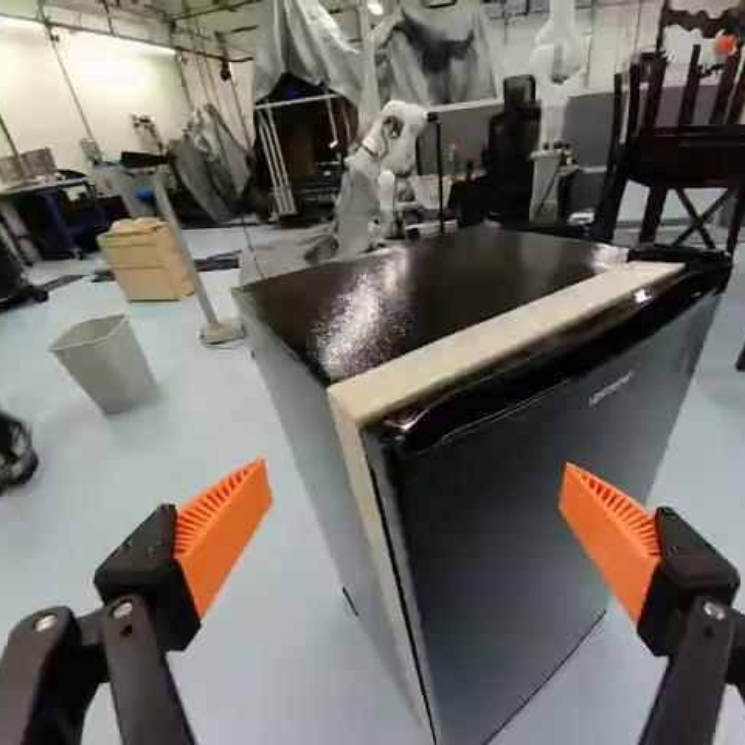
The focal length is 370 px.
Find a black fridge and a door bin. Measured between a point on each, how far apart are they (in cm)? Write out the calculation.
Black fridge: at (444, 368), depth ≈ 27.7 cm
Door bin: at (100, 353), depth ≈ 148.4 cm
Difference in the image plane ≈ 132.6 cm
Depth difference = 148.4 - 27.7 = 120.7 cm
Distance = sqrt(difference in the image plane^2 + depth difference^2) = sqrt(132.6^2 + 120.7^2) = 179.3 cm
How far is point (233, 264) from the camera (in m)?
3.873
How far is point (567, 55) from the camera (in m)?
1.549
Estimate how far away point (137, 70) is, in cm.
494.9
